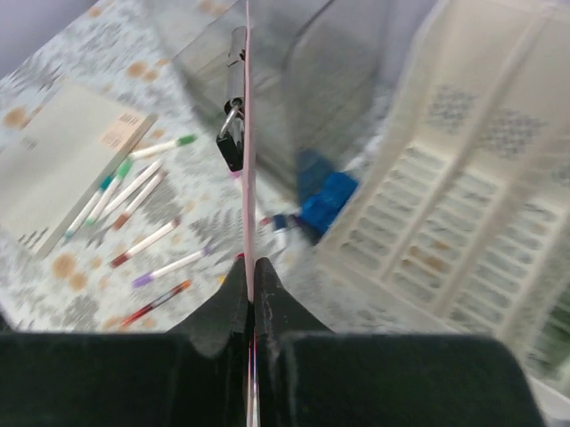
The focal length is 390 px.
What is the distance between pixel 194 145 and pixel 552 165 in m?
0.519

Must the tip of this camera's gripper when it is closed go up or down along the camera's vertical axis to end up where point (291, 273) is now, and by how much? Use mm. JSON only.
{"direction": "down", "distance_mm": 67}

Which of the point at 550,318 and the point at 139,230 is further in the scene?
the point at 139,230

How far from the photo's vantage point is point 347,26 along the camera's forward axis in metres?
0.364

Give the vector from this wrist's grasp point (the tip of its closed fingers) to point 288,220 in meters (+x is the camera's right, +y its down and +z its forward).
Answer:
(0.016, -0.010, 0.444)

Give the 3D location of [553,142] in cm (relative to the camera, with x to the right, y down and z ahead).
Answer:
(31.2, -8.3, 47.1)

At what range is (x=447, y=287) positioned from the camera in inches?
20.85

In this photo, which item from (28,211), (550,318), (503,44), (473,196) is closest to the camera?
(503,44)

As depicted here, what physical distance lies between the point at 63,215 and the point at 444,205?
0.598m

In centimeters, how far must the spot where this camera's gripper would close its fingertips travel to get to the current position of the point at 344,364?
11.8

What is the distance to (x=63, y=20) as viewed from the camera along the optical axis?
0.862 metres

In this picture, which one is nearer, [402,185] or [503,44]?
[503,44]

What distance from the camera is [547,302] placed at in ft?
1.638

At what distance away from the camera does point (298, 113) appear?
397 millimetres

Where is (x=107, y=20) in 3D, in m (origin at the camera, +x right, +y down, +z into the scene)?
(-0.393, -0.426, 0.821)

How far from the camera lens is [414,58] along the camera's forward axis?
39.1cm

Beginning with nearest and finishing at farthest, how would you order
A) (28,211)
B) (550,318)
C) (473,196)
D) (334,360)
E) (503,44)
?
(334,360), (503,44), (550,318), (473,196), (28,211)

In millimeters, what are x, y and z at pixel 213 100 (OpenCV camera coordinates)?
(-96, -151, 509)

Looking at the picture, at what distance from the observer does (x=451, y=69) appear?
0.470 meters

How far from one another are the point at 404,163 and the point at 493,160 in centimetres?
11.9

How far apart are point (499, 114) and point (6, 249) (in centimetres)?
76.4

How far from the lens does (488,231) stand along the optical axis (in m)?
0.554

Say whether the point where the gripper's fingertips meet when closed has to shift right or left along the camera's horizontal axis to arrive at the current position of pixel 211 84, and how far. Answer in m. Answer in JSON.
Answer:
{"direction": "left", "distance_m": 0.084}

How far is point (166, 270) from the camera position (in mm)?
575

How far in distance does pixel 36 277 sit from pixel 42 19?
61.1cm

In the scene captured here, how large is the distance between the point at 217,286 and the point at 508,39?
1.498 ft

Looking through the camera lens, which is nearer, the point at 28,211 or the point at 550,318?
the point at 550,318
